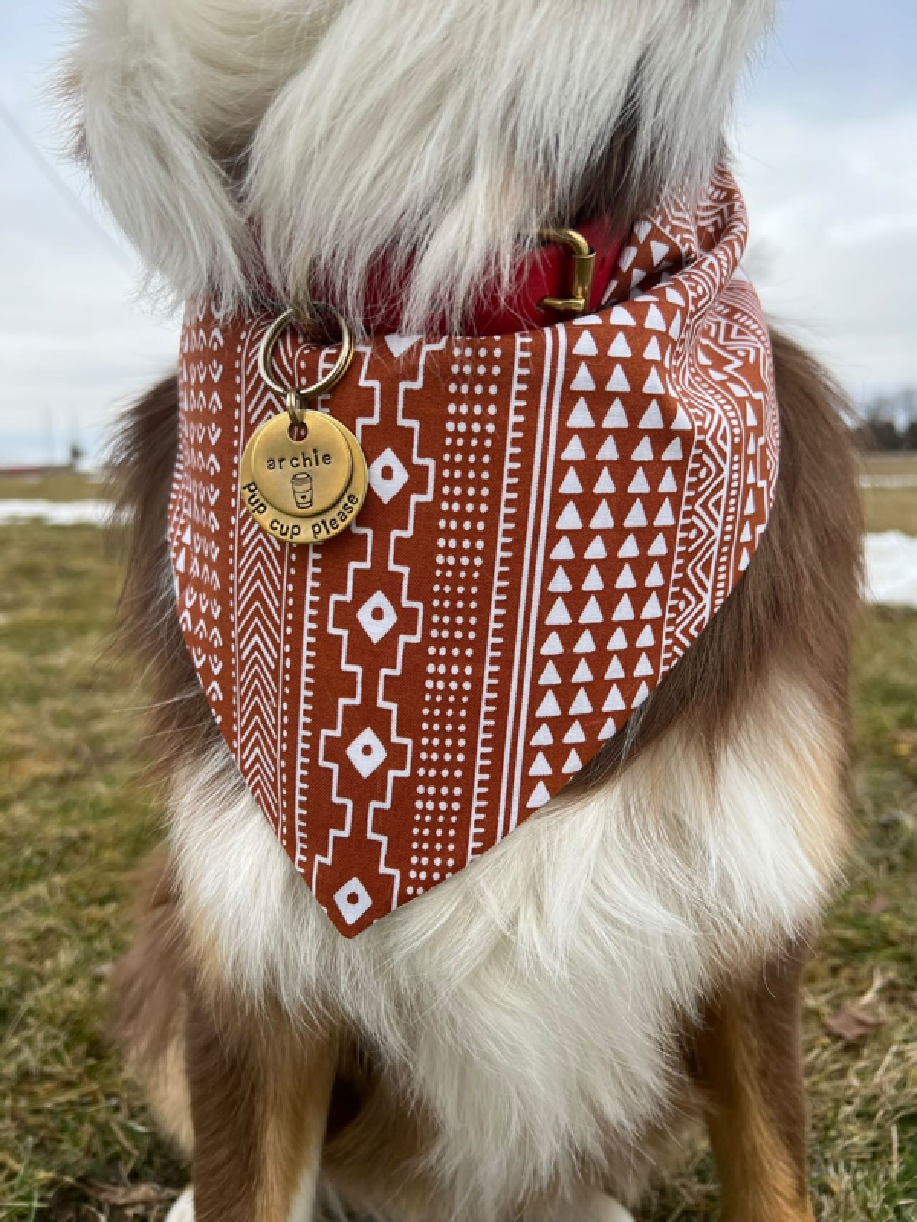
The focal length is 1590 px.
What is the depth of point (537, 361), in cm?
41.7
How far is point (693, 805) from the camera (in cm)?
44.9
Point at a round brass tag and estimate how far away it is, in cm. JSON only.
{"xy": [303, 478], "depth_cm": 42.3}
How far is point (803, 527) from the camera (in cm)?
47.0
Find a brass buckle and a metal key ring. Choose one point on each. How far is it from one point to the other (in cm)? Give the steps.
Brass buckle: at (576, 272), depth ~ 42.5 cm
Metal key ring: at (315, 387), depth ~ 42.3 cm
Gap in the image plane ~ 7.6 cm
Depth gap = 42.5 - 42.3 = 0.2 cm
Total distance = sqrt(gap in the image plane**2 + depth gap**2) = sqrt(7.6**2 + 0.2**2) = 7.6 cm
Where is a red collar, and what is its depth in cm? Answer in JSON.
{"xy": [521, 294], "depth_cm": 42.7}
